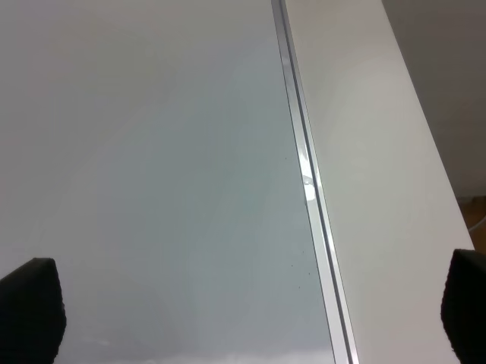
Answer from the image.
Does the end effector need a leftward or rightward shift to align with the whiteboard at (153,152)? Left.
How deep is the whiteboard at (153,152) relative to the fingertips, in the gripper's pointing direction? 14.0 inches.
